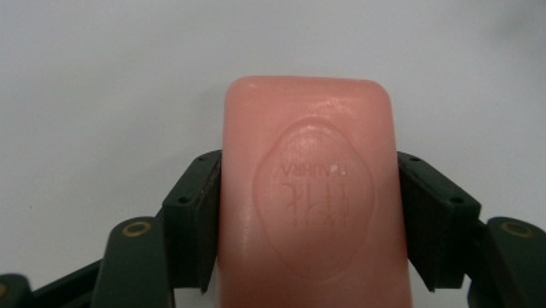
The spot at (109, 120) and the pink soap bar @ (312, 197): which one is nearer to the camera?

pink soap bar @ (312, 197)

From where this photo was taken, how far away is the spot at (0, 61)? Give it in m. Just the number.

0.118

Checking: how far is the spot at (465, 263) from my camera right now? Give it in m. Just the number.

0.071

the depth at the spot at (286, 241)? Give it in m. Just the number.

0.077

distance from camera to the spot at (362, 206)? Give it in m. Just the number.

0.080

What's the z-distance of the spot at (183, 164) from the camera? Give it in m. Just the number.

0.110

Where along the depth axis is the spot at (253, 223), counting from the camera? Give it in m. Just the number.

0.078

